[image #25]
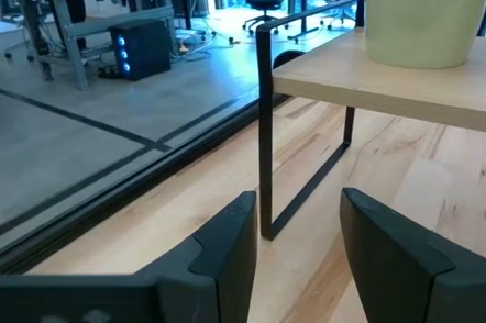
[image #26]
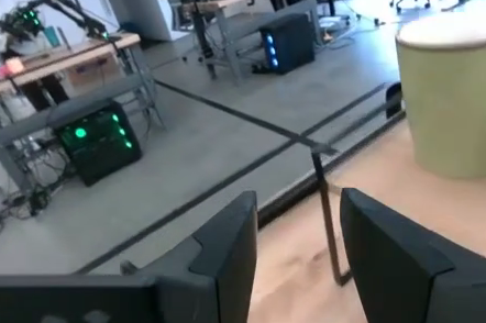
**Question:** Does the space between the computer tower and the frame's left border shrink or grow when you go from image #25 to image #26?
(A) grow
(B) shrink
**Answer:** (A) grow

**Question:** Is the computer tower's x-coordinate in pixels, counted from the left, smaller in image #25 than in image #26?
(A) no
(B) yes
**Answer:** (B) yes

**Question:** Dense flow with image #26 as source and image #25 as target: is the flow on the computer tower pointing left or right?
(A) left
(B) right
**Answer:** (A) left

